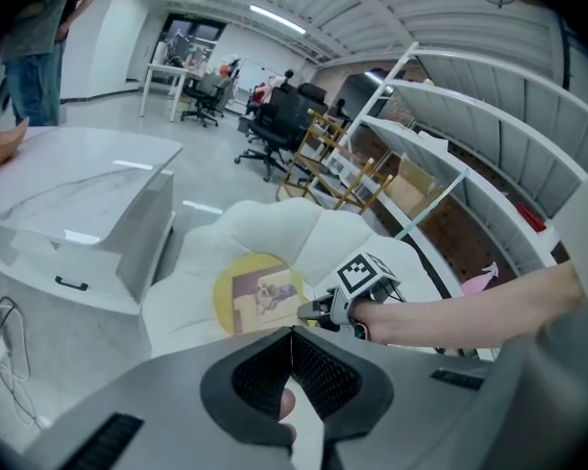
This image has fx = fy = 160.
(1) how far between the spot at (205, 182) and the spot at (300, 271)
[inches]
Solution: 40.3 inches
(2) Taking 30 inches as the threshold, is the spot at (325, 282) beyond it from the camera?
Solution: no
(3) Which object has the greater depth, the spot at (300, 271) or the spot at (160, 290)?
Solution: the spot at (300, 271)
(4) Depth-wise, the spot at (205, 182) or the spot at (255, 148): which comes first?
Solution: the spot at (205, 182)
